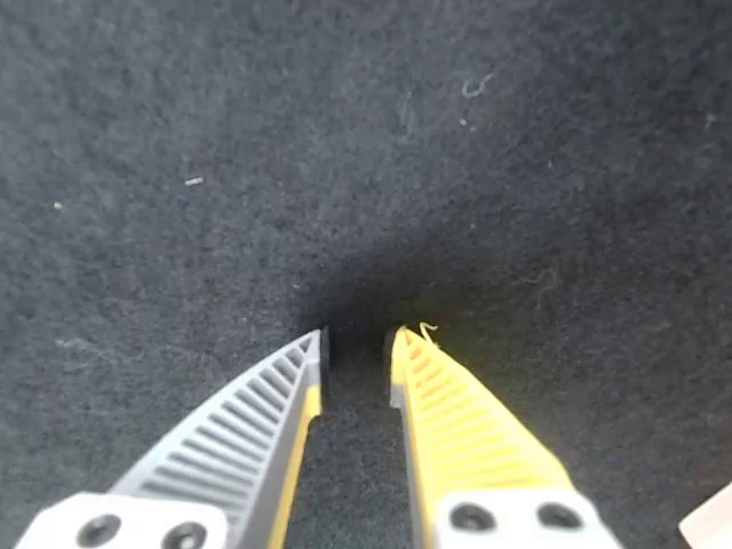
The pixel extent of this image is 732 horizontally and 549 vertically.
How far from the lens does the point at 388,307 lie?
116mm

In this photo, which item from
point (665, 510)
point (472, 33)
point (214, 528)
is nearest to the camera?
point (214, 528)

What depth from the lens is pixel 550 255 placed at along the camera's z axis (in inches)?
4.34

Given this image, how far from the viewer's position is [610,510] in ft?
0.481

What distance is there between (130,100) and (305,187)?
0.036 metres

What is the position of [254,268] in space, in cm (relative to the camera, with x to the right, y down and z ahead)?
(-2.1, 0.0, 11.2)

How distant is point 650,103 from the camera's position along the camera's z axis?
9.7cm

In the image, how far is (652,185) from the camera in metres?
0.104

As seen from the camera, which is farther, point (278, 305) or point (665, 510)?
point (665, 510)

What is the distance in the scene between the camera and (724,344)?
0.397ft

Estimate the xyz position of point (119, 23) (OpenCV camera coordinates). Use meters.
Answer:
(-0.041, -0.043, 0.091)

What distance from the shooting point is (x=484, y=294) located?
0.376 ft

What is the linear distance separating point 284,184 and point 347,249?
0.019m

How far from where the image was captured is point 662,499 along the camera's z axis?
5.69 inches

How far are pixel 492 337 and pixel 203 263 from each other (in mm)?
67

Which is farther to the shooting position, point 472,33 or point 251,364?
point 251,364

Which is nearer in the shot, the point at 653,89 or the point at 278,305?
the point at 653,89

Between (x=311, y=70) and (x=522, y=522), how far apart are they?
0.262 ft

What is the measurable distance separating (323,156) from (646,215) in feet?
0.219

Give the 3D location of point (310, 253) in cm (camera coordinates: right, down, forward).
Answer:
(-0.9, -0.3, 11.0)

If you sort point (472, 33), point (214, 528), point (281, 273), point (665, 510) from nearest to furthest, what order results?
point (214, 528) < point (472, 33) < point (281, 273) < point (665, 510)

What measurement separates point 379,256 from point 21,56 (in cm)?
7.6

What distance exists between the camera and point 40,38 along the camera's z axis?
0.092 meters
